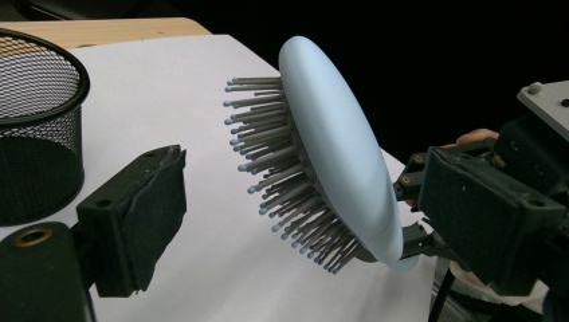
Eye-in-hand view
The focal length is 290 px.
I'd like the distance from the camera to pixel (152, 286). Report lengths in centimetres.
About 21 cm.
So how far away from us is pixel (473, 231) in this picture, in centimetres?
About 8 cm.
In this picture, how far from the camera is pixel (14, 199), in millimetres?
About 186 mm.
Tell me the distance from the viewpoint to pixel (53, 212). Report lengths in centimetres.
About 22 cm.
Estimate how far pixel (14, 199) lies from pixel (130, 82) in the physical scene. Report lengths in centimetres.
About 20 cm.
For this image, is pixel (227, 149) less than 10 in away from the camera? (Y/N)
N.
